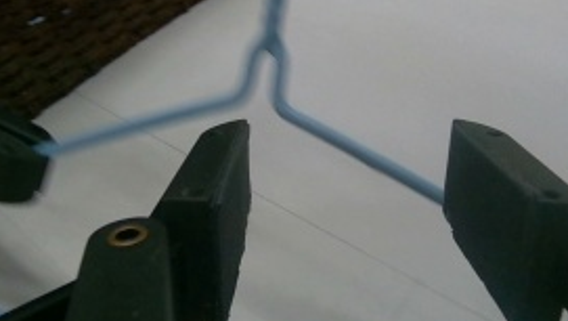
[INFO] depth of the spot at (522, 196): 7.2 cm
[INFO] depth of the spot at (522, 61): 28.5 cm
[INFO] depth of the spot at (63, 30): 33.1 cm
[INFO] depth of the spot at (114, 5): 35.2 cm
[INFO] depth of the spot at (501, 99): 26.6 cm
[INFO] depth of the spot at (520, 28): 30.7 cm
